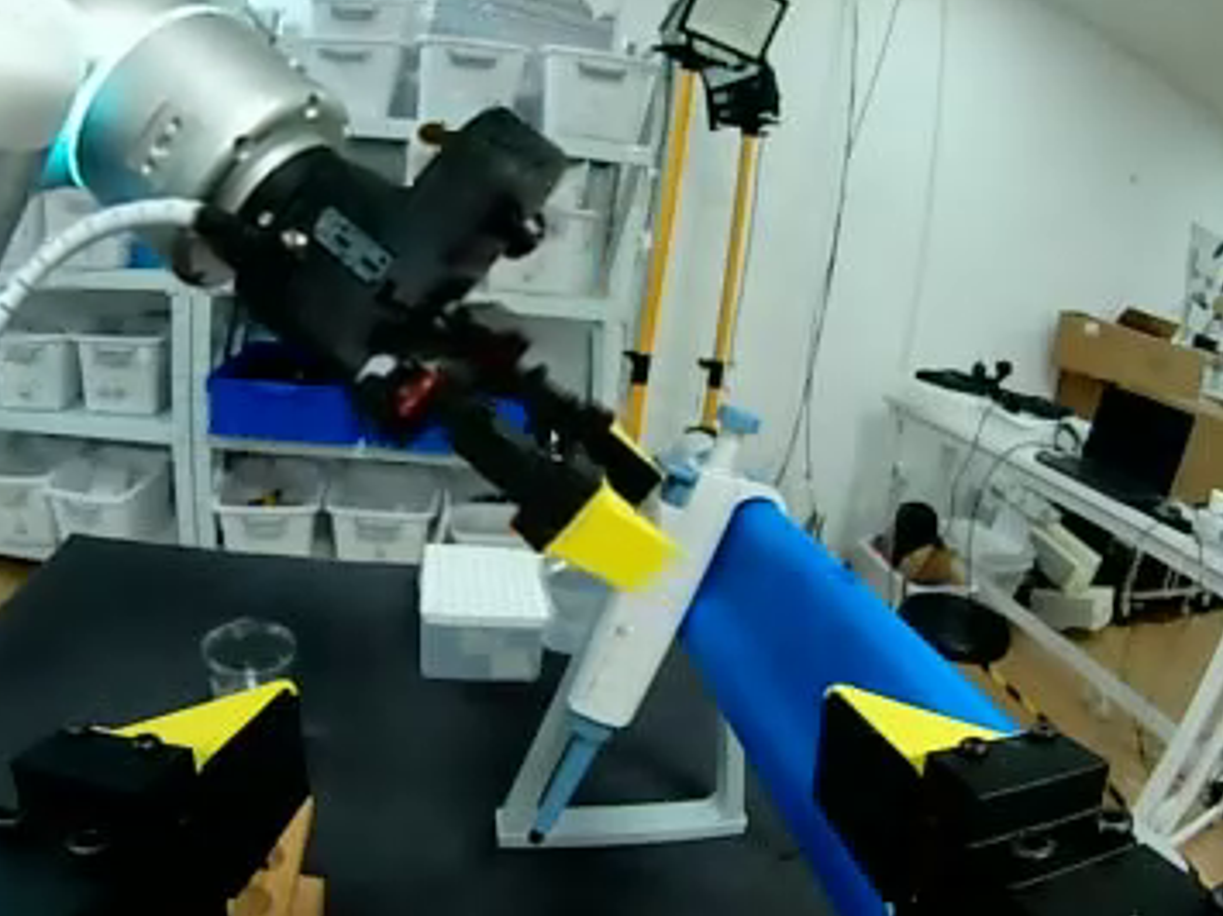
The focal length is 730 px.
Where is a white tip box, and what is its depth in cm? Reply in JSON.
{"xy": [487, 611], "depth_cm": 57.3}
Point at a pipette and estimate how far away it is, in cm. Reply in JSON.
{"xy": [621, 635], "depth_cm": 28.9}
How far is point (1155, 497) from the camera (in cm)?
139.2
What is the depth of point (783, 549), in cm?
25.1
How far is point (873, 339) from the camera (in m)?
2.604
